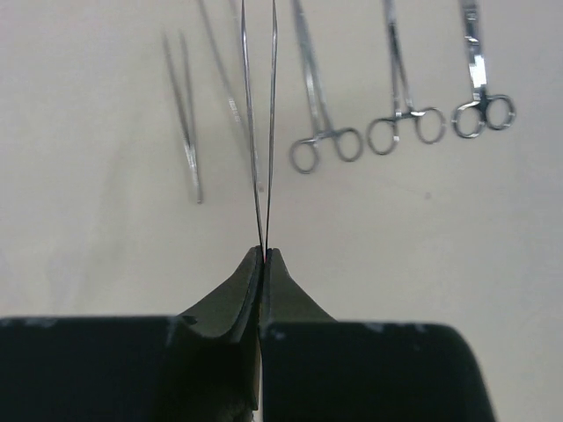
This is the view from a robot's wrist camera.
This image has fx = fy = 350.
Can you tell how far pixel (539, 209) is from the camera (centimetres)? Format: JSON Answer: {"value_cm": 29.7}
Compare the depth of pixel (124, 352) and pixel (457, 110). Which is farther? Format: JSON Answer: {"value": "pixel (457, 110)"}
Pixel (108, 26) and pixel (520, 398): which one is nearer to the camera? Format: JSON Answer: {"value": "pixel (108, 26)"}
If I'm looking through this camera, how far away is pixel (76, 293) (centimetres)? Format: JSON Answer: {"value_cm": 26.0}
